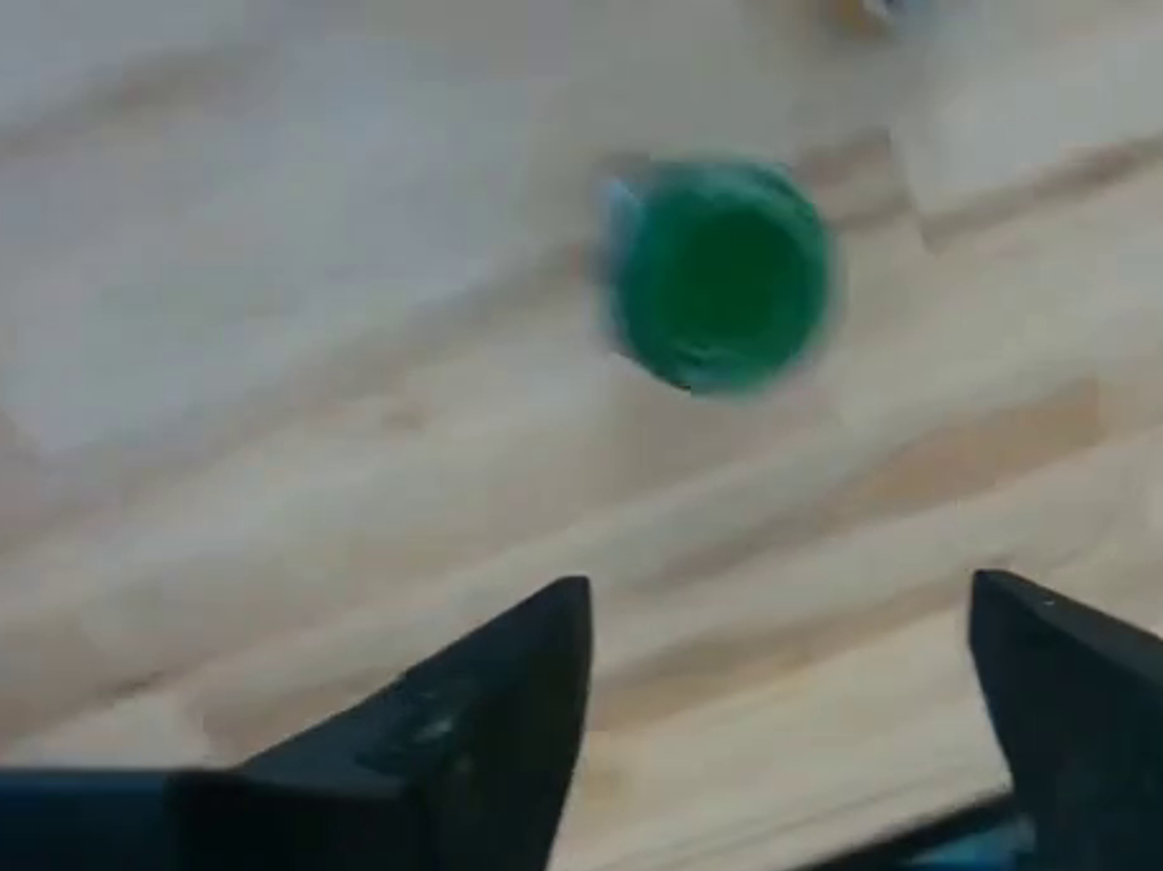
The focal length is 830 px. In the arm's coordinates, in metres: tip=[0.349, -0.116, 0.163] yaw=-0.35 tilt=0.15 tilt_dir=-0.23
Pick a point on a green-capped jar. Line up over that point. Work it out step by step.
Green-capped jar: at (722, 275)
Where the gripper would land: (654, 356)
Gap right in the image ≈ 0.003 m
Gap up in the image ≈ 0.037 m
Image right, in the arm's axes = (cos(yaw), sin(yaw)) = (cos(-0.35), sin(-0.35)) = (0.939, -0.343)
Image up, in the arm's axes = (-sin(yaw), cos(yaw)) = (0.343, 0.939)
Move = gap right × image right + gap up × image up = 0.003 × (0.939, -0.343) + 0.037 × (0.343, 0.939) = (0.016, 0.034) m
Target = tip + move = (0.349, -0.116) + (0.016, 0.034) = (0.365, -0.082) m
Length of the move = √(0.016² + 0.034²) = 0.038 m
Lined up already (within 0.02 m)? 0.038 ≥ 0.02, so no
